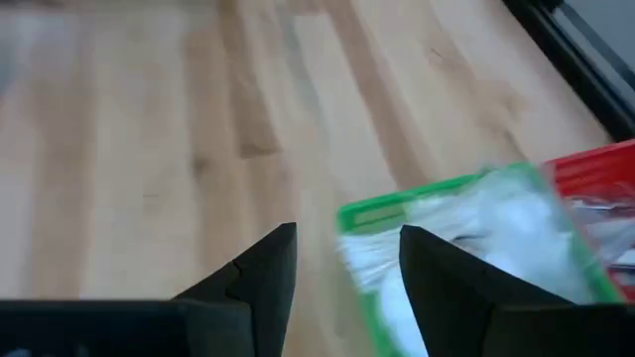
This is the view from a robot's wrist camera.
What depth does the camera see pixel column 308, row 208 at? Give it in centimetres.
Somewhere near 27.5 centimetres.
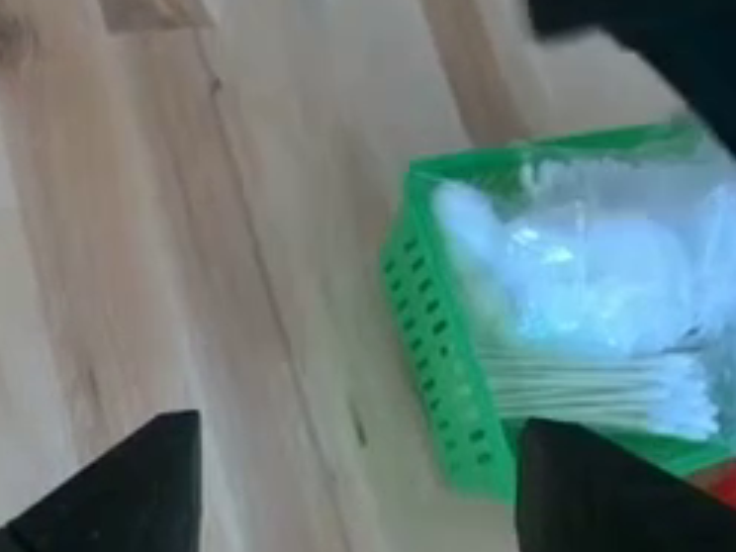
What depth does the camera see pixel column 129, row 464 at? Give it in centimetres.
Somewhere near 8.8 centimetres.
